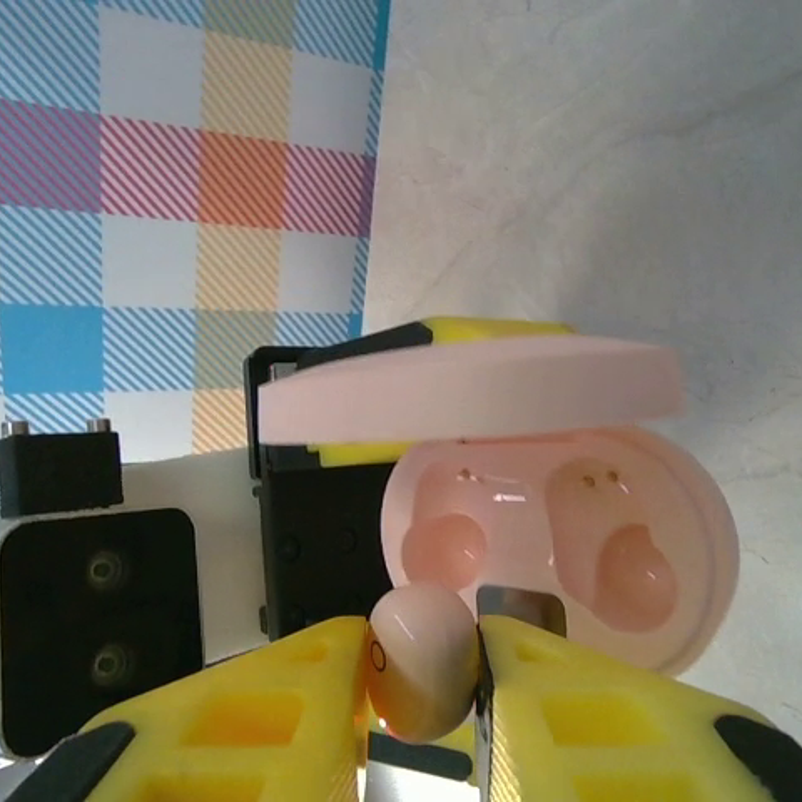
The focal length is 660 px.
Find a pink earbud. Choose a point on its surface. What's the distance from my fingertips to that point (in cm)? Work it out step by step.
Where the fingertips would meet: pixel (422, 651), depth ≈ 9.3 cm
Pink earbud: pixel (423, 660), depth ≈ 8.0 cm
Ahead = object depth - fingertip depth = 8.0 - 9.3 = -1.3 cm
Right of the fingertips ≈ 0.0 cm
Down from the fingertips ≈ -0.4 cm
Straight-line distance = √(ahead² + right² + down²) = √((-1.3)² + 0.0² + (-0.4)²) = 1.4 cm
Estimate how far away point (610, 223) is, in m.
0.389
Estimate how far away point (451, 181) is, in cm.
53.9
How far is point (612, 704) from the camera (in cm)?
6.9
